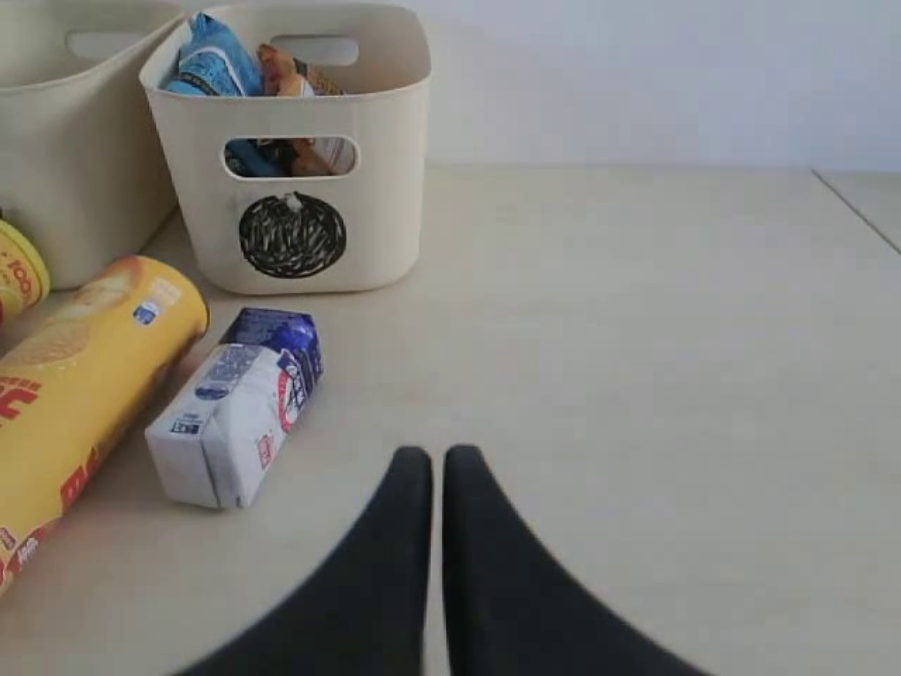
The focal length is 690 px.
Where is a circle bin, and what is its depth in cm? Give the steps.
Location: (345, 228)
Edges: (165, 151), (424, 147)
Span in the image = √((424 - 165)² + (151 - 147)²) = 259 px
Physical span ≈ 15.7 cm
Depth = focal length × physical span / span in the image = 690 × 15.7 / 259 = 41.8 cm
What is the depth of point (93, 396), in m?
0.324
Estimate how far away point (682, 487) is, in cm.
34.8
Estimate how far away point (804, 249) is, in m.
0.549
